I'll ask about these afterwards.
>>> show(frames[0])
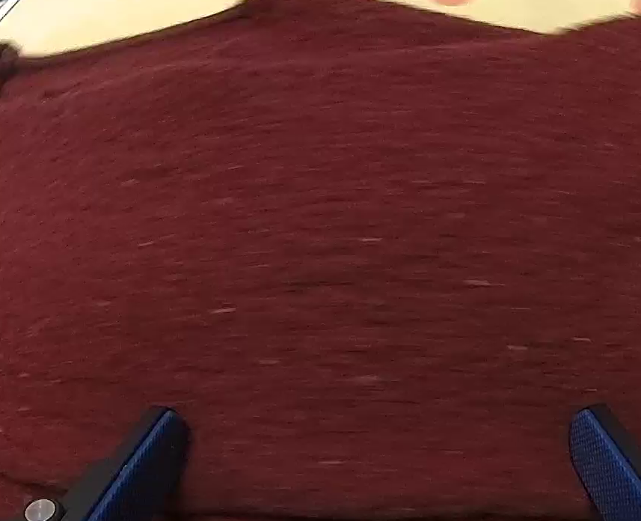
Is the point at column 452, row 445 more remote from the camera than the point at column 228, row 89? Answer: no
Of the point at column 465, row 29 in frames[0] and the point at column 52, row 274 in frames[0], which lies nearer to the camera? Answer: point at column 52, row 274 in frames[0]
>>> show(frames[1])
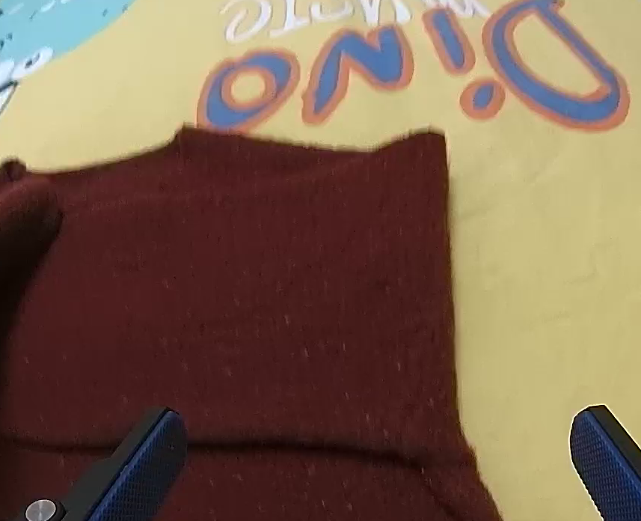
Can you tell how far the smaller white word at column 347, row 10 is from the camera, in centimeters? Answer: 41.3
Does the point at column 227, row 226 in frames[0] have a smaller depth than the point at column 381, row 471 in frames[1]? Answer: yes
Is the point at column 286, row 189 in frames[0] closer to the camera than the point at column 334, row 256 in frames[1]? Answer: yes
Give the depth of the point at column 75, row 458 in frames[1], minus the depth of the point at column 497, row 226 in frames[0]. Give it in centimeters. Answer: 9.6
